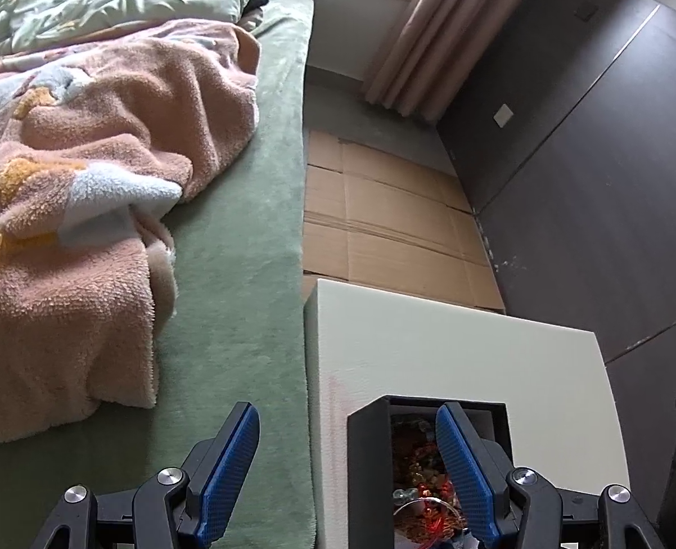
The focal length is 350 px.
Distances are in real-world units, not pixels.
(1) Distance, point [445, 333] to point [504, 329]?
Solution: 3.6 in
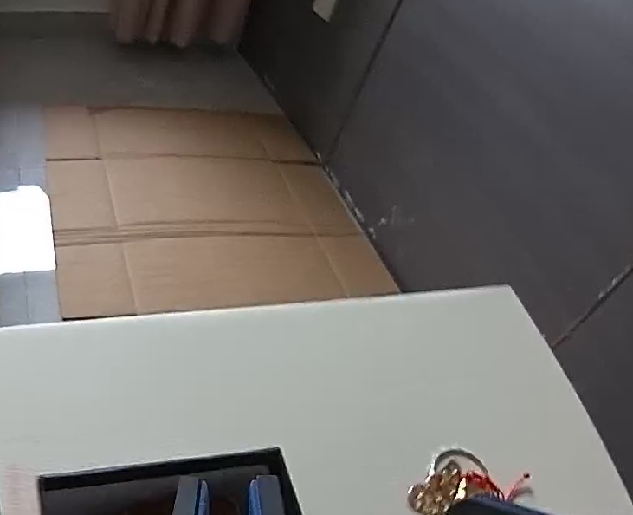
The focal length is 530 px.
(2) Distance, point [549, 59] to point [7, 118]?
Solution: 45.6 in
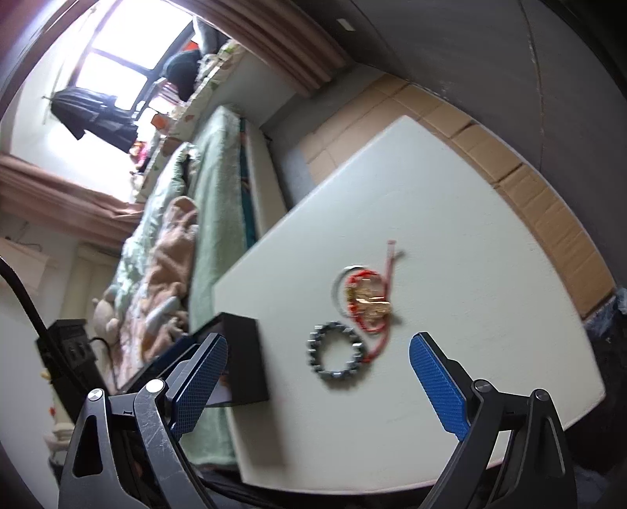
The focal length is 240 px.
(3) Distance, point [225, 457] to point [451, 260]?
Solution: 16.8 in
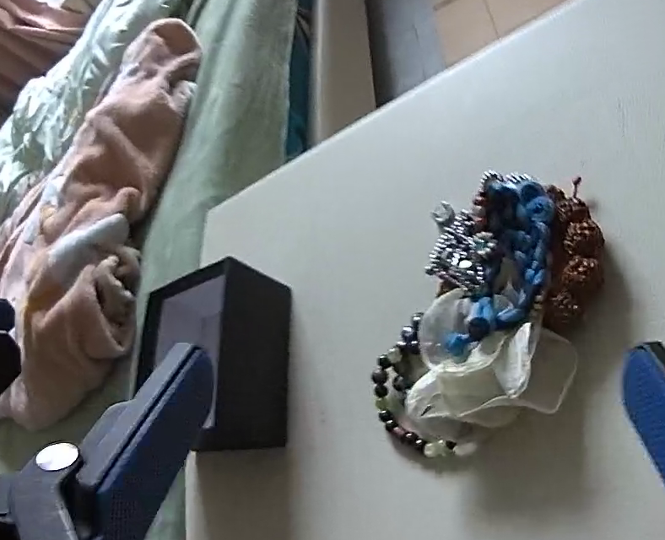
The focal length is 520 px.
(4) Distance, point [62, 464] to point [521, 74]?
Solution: 12.5 in
